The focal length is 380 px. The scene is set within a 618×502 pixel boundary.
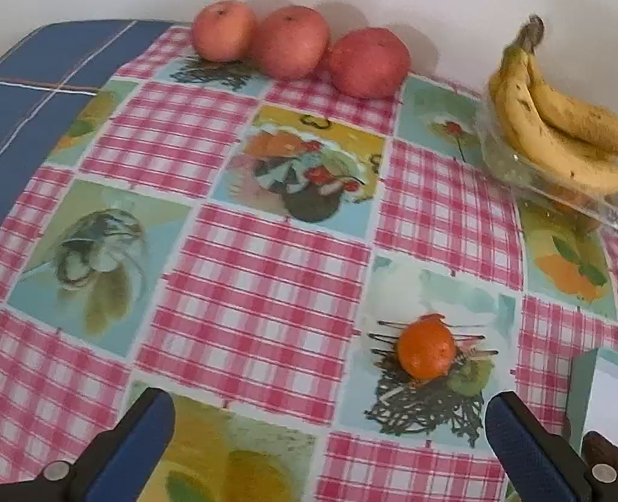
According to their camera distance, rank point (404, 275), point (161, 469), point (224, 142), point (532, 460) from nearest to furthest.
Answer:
1. point (532, 460)
2. point (161, 469)
3. point (404, 275)
4. point (224, 142)

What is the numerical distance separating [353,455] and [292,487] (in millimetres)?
40

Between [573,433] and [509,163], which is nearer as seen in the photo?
[573,433]

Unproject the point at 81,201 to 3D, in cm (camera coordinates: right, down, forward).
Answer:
(-17.5, -4.1, 24.9)

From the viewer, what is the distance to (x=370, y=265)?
0.247 m

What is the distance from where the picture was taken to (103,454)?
0.067m

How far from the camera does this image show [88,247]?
232 millimetres

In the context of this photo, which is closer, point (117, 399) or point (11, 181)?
point (117, 399)

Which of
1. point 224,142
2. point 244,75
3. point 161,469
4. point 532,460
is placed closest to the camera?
point 532,460

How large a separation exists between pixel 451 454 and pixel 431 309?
9.7cm

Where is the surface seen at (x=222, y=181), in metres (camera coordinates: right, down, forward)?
(-0.064, -0.052, 0.268)

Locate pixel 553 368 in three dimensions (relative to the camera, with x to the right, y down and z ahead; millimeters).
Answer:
(182, 85, 226)

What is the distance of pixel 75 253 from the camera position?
22.9cm

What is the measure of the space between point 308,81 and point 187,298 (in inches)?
9.72

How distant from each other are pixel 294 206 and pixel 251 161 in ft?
0.174

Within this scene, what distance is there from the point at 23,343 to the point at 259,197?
7.77 inches

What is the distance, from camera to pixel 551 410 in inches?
8.29

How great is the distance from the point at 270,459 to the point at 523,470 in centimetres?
14.7

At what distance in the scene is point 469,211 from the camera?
11.08 inches

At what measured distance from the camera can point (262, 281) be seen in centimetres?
23.5

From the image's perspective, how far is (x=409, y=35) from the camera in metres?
0.354

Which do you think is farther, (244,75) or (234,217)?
(244,75)

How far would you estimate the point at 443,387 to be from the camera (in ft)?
0.703
